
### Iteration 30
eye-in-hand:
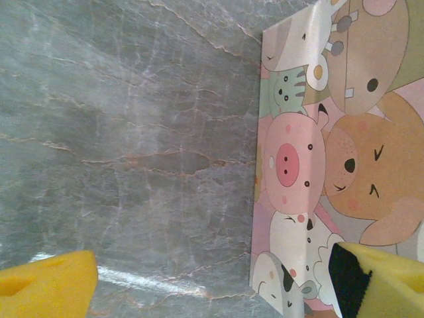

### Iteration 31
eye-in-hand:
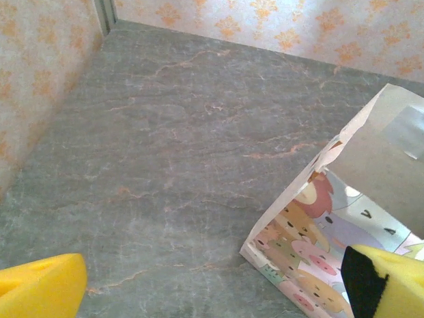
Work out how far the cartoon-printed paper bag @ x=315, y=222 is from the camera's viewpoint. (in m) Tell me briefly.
Close to 0.207 meters.

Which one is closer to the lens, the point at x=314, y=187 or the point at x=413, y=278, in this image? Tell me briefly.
The point at x=413, y=278, by the look of it.

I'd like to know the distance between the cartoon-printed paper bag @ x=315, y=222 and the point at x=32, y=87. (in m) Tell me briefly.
Just about 0.508 meters.

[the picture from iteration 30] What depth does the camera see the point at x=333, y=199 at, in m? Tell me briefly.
Depth: 0.144 meters.

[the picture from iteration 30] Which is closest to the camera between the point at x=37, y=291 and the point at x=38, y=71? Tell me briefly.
The point at x=37, y=291 is the nearer one.

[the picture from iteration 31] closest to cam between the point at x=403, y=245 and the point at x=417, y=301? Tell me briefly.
It looks like the point at x=417, y=301 is nearer.

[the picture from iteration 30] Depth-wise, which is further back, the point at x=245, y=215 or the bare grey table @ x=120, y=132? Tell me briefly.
The point at x=245, y=215 lies farther out.

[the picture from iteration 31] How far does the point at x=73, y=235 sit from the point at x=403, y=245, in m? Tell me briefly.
Estimated: 0.399 meters.

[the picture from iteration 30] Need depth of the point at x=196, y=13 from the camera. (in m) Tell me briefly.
The point at x=196, y=13 sits about 0.175 meters away.

